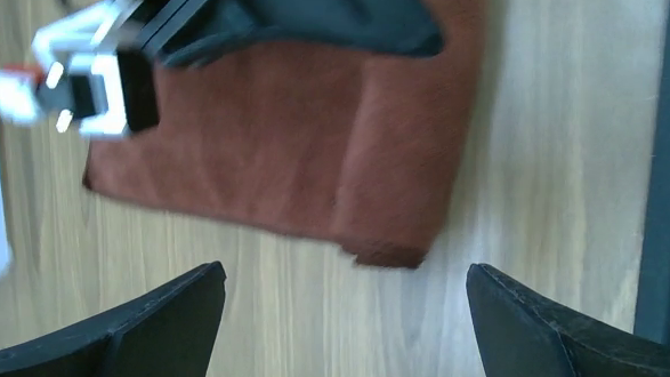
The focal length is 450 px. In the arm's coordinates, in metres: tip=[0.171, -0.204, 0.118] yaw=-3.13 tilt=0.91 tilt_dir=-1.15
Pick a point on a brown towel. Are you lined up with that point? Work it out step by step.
Brown towel: pixel (292, 138)
Where the gripper would land if lowered vertically: (408, 248)
Gap right in the image ≈ -0.091 m
Gap up in the image ≈ 0.057 m
Image right, in the arm's axes = (cos(yaw), sin(yaw)) = (cos(-3.13), sin(-3.13)) = (-1.000, -0.012)
Image up, in the arm's axes = (-sin(yaw), cos(yaw)) = (0.012, -1.000)
Move = gap right · image right + gap up · image up = -0.091 · (-1.000, -0.012) + 0.057 · (0.012, -1.000) = (0.092, -0.056) m
New position = tip + move = (0.171, -0.204) + (0.092, -0.056) = (0.263, -0.260) m
Length of the move = √(0.092² + (-0.056)²) = 0.108 m
Lined up (within 0.02 m)? 0.108 ≥ 0.02, so no
